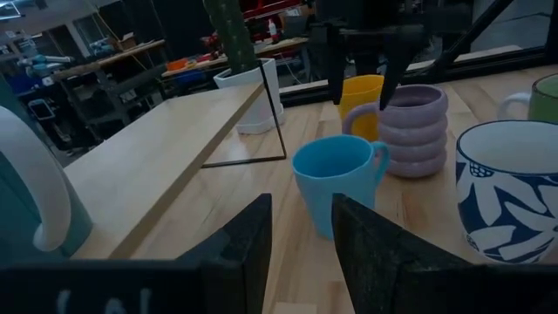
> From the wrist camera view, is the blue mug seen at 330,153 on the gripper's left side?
no
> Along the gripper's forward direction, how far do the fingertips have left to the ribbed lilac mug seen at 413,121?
The ribbed lilac mug seen at 413,121 lies ahead of the gripper tips, along the gripper axis, by 23.5 cm.
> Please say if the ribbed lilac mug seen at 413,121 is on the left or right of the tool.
In the photo, the ribbed lilac mug seen at 413,121 is found to the right of the gripper.
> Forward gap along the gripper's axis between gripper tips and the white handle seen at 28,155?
Depth-wise, along the approach, the white handle seen at 28,155 lies in front of the fingers by 2.7 cm.
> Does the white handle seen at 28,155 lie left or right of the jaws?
From the hand's current position, the white handle seen at 28,155 is to the left.
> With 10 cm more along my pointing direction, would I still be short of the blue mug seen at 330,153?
yes
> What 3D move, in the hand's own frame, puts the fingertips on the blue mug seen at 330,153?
In the gripper's own frame, the offset from the fingertips to the blue mug seen at 330,153 is 4.8 cm to the right, 5.4 cm down and 22.5 cm forward.
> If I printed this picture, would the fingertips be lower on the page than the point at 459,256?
No.
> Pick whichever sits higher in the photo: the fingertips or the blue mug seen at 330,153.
In the photo, the blue mug seen at 330,153 appears higher than the fingertips.
